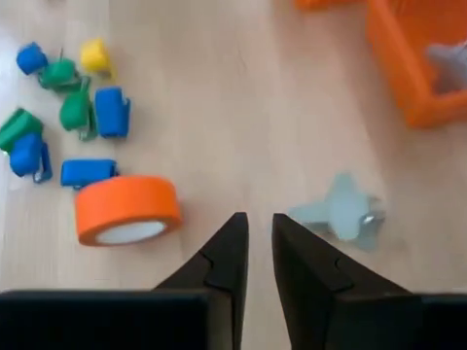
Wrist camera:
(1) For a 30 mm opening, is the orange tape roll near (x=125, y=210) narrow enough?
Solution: Nope
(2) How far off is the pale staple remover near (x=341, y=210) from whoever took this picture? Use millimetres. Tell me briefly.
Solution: 184 mm or so.
